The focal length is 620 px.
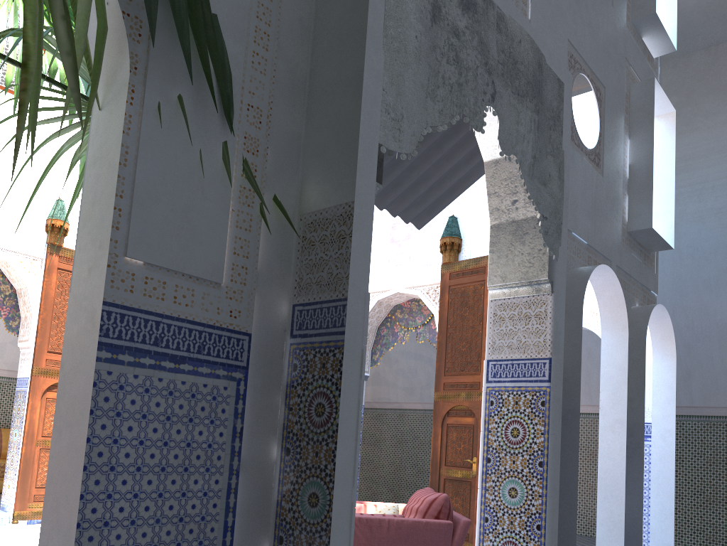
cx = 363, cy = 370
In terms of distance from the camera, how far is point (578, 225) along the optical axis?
3285 mm

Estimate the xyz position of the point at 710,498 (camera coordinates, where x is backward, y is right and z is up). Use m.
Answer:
(-5.98, 3.34, -1.22)

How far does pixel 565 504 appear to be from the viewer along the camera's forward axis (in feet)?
9.41

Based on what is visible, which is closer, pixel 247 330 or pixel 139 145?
pixel 139 145

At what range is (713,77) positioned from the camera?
6.45 m

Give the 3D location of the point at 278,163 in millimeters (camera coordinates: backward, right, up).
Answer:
(-1719, -235, 573)

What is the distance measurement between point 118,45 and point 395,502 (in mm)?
7628

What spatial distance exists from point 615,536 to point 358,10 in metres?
2.82

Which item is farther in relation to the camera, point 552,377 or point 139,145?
point 552,377

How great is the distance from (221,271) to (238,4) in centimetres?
70

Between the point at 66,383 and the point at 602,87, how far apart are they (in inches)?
139

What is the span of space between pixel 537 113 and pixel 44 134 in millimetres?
5106

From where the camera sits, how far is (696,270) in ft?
20.7

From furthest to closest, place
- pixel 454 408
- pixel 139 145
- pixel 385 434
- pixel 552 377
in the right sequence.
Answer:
1. pixel 385 434
2. pixel 454 408
3. pixel 552 377
4. pixel 139 145

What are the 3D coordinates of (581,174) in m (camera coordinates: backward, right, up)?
(-3.32, 1.16, 1.05)

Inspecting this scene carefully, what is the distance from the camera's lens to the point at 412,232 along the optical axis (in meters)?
5.85

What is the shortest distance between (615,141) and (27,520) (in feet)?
18.2

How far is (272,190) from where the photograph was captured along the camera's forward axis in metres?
1.70

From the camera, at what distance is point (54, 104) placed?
578 centimetres

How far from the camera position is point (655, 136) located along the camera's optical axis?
170 inches

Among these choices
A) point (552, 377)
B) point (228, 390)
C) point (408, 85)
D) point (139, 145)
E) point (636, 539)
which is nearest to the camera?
point (139, 145)

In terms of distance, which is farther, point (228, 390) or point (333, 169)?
point (333, 169)

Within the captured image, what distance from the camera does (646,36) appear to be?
4.19 meters
